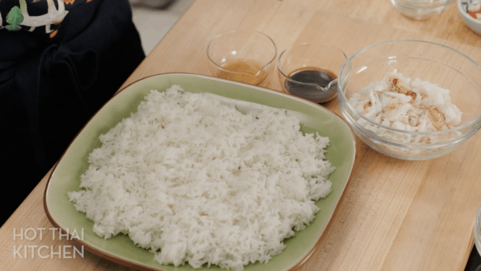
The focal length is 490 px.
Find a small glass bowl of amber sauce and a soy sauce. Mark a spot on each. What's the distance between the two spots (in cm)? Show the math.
Small glass bowl of amber sauce: pixel (242, 56), depth ≈ 58.8 cm
Soy sauce: pixel (312, 79), depth ≈ 53.4 cm
Gap in the image plane ≈ 8.2 cm
Depth gap = 58.8 - 53.4 = 5.4 cm
Total distance = √(gap in the image plane² + depth gap²) = √(8.2² + 5.4²) = 9.8 cm
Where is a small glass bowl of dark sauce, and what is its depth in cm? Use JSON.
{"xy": [310, 70], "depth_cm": 54.3}
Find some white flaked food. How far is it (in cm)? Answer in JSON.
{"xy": [407, 109], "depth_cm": 46.7}
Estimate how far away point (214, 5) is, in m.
0.655
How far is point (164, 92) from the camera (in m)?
0.530
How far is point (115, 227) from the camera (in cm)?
43.2
